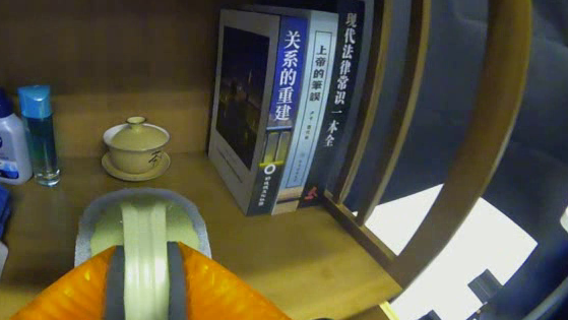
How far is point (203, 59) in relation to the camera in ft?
1.468

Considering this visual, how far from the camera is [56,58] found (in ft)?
1.120

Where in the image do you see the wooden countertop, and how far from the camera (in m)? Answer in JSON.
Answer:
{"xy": [292, 255], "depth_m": 0.347}

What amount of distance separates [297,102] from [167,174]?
0.228 metres

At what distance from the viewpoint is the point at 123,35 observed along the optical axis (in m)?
0.372

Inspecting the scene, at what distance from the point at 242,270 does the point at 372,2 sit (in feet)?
1.100

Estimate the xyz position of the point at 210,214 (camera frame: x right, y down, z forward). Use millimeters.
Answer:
(-83, 75, 385)

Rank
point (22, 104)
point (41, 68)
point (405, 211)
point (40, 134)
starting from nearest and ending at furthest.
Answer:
point (22, 104) < point (40, 134) < point (41, 68) < point (405, 211)

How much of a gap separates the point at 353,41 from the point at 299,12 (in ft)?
0.232

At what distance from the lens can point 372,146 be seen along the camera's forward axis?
37.6 cm

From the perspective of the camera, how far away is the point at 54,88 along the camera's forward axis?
0.362 m

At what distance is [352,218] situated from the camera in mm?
395

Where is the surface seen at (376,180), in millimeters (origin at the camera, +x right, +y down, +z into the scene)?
(103, 27, 355)

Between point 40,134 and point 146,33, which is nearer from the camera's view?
point 40,134

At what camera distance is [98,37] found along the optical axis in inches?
14.01

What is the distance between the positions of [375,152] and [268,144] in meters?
0.122

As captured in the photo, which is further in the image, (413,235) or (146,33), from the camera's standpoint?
(146,33)

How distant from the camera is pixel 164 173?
44.7 cm
